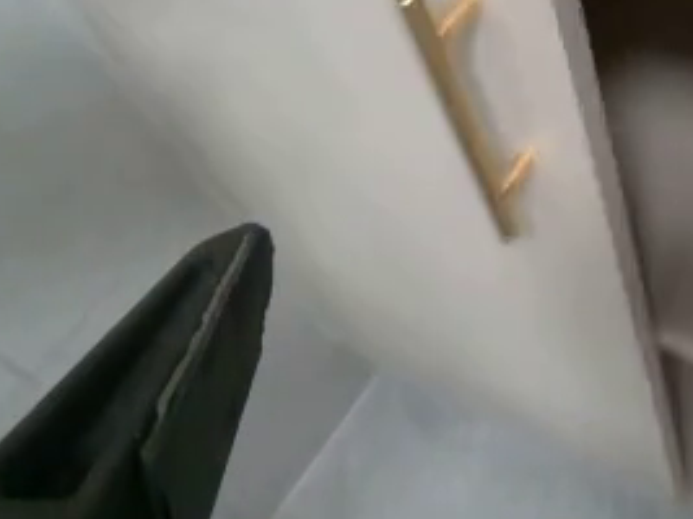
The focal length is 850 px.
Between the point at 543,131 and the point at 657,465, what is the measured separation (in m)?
0.429

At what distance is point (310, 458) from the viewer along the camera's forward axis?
40.82 inches

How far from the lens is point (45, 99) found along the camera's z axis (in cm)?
69.3

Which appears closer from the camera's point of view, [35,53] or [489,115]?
[489,115]

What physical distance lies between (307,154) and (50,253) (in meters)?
0.245

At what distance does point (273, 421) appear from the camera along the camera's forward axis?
3.221 ft

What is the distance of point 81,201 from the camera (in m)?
0.740

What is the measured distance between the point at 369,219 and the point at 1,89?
27.6 centimetres

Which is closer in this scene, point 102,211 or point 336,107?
point 336,107

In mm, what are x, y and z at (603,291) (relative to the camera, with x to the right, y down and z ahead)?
(155, 20, 494)

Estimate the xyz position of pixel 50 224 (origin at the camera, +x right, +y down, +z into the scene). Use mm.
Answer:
(-225, -27, 731)

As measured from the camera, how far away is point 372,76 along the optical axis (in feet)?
1.549

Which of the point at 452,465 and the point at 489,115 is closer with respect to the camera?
the point at 489,115

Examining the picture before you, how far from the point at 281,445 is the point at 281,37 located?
60.0cm

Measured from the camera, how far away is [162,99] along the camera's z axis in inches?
27.75

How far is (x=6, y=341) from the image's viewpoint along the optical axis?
0.740 m

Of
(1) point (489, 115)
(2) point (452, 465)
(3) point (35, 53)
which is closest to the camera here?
(1) point (489, 115)

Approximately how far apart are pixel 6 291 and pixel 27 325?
36 millimetres

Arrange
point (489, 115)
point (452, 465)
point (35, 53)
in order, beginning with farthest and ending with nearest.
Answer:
point (452, 465)
point (35, 53)
point (489, 115)

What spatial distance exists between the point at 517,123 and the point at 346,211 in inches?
10.53

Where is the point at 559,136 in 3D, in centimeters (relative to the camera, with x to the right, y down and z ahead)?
(10.1, -5.9, 39.4)

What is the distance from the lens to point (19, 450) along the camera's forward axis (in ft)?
0.299

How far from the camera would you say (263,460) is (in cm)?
99.0
